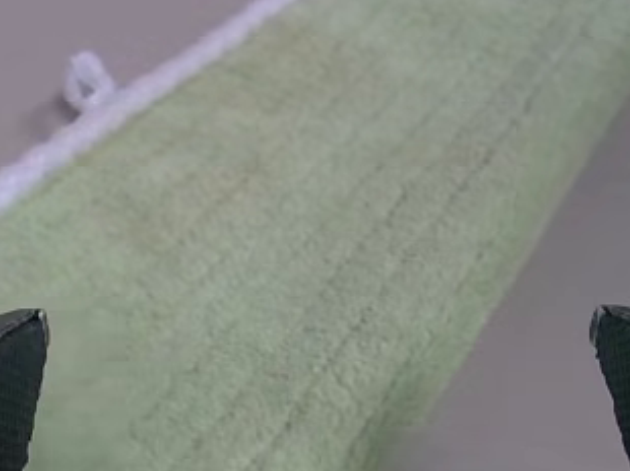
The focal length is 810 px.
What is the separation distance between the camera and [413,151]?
0.703ft

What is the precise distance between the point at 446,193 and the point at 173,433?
0.312 ft

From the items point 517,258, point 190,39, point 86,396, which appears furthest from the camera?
point 190,39

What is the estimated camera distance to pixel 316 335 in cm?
16.5

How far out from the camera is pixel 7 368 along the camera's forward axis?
88mm

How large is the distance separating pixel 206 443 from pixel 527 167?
4.69 inches

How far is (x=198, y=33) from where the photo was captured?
0.260 m

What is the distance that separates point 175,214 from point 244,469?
7.2 centimetres

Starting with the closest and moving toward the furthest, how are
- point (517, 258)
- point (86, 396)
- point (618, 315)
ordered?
point (618, 315) < point (86, 396) < point (517, 258)

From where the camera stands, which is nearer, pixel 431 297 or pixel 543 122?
pixel 431 297

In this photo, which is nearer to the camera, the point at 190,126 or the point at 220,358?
the point at 220,358

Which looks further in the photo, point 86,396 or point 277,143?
point 277,143

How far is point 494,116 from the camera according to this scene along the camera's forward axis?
0.755 feet

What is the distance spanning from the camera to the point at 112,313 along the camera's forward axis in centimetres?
16.7

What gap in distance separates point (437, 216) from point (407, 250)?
0.015 m

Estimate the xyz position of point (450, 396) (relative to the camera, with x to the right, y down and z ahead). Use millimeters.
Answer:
(27, 33, 163)

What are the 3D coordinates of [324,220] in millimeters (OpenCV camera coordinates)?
(2, -4, 191)

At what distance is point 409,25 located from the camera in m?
0.260

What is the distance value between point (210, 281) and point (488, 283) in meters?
0.063

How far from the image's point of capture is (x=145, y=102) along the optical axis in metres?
0.230

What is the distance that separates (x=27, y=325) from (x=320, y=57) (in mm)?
166

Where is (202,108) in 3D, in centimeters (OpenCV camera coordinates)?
(-3.2, -3.6, 22.6)

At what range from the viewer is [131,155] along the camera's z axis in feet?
0.694
